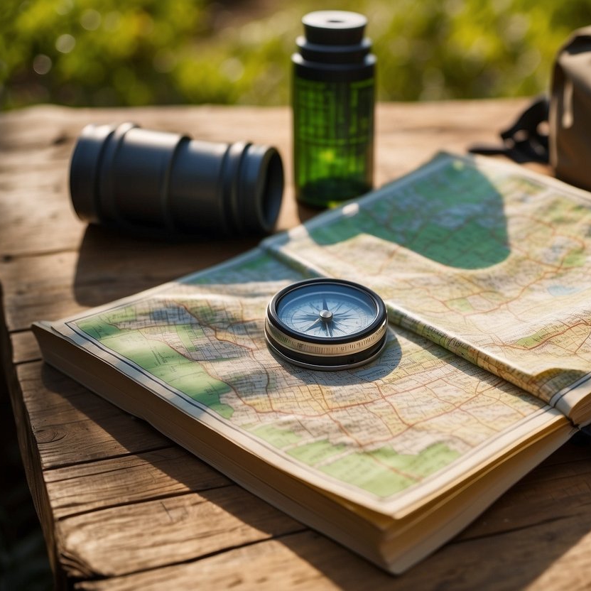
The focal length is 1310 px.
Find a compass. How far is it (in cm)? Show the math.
Pixel: (327, 324)
Endpoints: (266, 321), (385, 327)
Apparent span = sqrt((385 - 266)**2 + (327 - 321)**2) = 119 px
Real span ~ 7.0 cm
Distance from the camera = focal length * real span / apparent span = 1310 * 7.0 / 119 = 77.1 cm
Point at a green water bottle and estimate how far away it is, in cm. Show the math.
Pixel: (333, 109)
Endpoints: (330, 205), (335, 11)
Apparent span = sqrt((335 - 330)**2 + (205 - 11)**2) = 194 px
Real span ~ 14.1 cm
Distance from the camera = focal length * real span / apparent span = 1310 * 14.1 / 194 = 95.2 cm
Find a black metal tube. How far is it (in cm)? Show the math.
Pixel: (174, 182)
Endpoints: (70, 170), (283, 194)
Apparent span = sqrt((283 - 70)**2 + (194 - 170)**2) = 214 px
Real span ~ 14.7 cm
Distance from the camera = focal length * real span / apparent span = 1310 * 14.7 / 214 = 90.0 cm
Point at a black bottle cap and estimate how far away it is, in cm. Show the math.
Pixel: (334, 27)
Endpoints: (304, 27), (364, 28)
Apparent span = sqrt((364 - 304)**2 + (28 - 27)**2) = 60 px
Real span ~ 4.3 cm
Distance from the camera = focal length * real span / apparent span = 1310 * 4.3 / 60 = 93.9 cm
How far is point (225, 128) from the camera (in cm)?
112.0
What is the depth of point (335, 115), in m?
0.945
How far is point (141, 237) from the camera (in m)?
0.944
